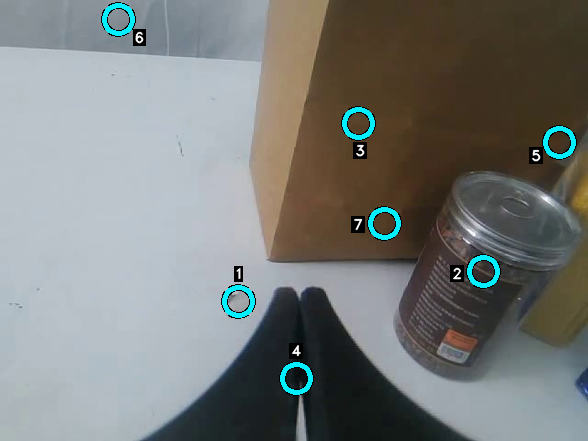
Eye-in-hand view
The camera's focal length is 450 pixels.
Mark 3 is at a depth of 28.6 cm.
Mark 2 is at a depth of 25.4 cm.
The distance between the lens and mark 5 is 32.7 cm.
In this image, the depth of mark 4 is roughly 8.2 cm.
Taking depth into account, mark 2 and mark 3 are 11.4 cm apart.
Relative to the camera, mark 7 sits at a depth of 35.1 cm.
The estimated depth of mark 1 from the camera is 32.6 cm.
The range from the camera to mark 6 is 68.1 cm.
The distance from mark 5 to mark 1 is 25.7 cm.
